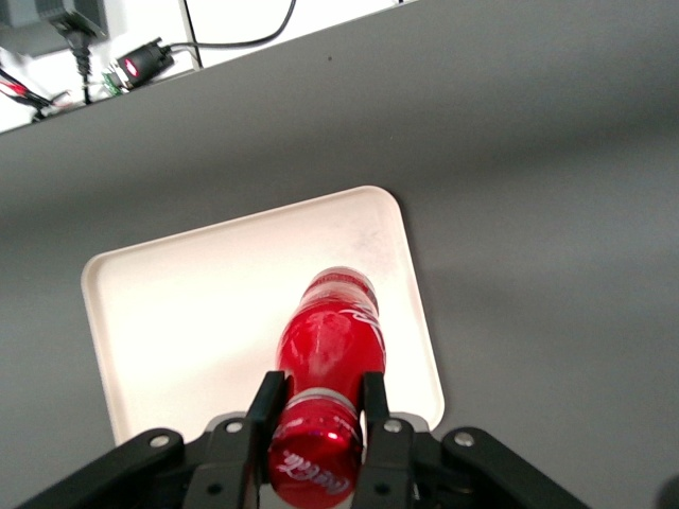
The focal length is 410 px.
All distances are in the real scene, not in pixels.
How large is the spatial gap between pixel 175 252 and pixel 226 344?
0.385 feet

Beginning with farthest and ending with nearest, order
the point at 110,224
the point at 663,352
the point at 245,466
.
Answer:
the point at 110,224
the point at 663,352
the point at 245,466

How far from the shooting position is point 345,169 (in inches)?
17.10

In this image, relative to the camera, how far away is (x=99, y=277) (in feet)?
1.547

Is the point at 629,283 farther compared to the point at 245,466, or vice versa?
the point at 629,283

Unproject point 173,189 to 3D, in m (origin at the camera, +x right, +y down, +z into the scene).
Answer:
(-0.192, -0.074, 0.458)

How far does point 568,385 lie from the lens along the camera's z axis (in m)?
0.412

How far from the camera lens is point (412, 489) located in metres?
0.079

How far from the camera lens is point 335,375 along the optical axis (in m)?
0.140

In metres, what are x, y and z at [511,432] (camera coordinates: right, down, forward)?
(0.173, 0.183, 0.418)

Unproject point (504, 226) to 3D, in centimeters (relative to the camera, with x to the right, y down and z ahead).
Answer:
(16.3, -2.9, 41.6)

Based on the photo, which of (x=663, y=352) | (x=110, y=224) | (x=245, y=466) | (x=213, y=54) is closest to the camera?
(x=245, y=466)

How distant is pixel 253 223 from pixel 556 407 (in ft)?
1.215

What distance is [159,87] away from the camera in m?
0.464

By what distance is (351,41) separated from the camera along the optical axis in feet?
1.432

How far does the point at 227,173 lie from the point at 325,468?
39.1 cm

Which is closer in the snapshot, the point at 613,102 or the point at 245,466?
the point at 245,466

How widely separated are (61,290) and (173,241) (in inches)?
6.02

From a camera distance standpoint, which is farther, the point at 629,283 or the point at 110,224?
the point at 110,224

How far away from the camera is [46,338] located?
1.574 feet

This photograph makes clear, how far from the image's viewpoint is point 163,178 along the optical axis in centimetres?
46.0

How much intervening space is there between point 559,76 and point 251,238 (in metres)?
0.359

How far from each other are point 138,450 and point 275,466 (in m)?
0.035
